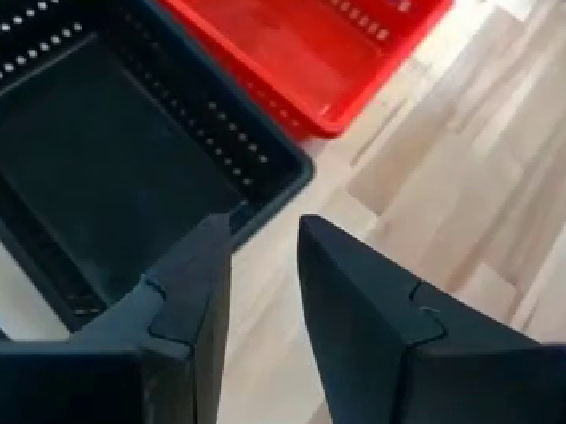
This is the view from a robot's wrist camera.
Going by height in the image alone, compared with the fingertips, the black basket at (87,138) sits higher.
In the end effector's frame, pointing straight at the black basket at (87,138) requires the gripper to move down.
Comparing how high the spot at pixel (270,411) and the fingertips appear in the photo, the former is lower.
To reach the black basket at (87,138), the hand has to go left.
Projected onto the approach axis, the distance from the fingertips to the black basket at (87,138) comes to 150 mm.
